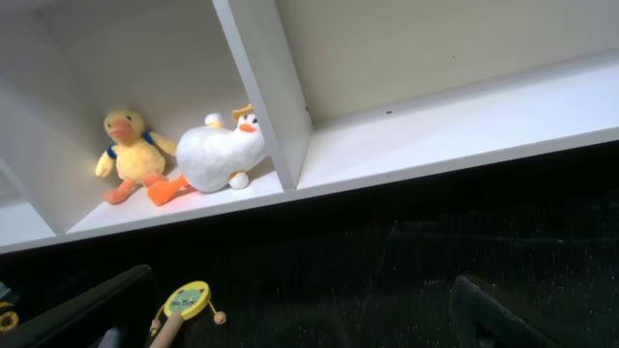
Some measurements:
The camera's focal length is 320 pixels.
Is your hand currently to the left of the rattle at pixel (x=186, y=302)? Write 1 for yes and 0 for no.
0
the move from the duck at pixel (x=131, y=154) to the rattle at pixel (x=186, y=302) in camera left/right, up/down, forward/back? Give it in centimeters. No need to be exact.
12 right, then 16 down, then 11 back
